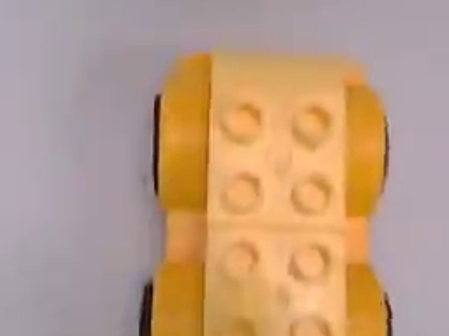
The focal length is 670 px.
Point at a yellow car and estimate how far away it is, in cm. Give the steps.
Position in the image: (276, 244)
Opposite edges: (163, 241), (369, 241)
Apparent size = 369 - 163 = 206 px
Actual size: about 5.1 cm
Depth = focal length * actual size / apparent size = 670 * 5.1 / 206 = 16.6 cm
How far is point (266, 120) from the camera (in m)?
0.155
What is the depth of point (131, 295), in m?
0.183
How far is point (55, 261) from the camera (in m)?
0.181
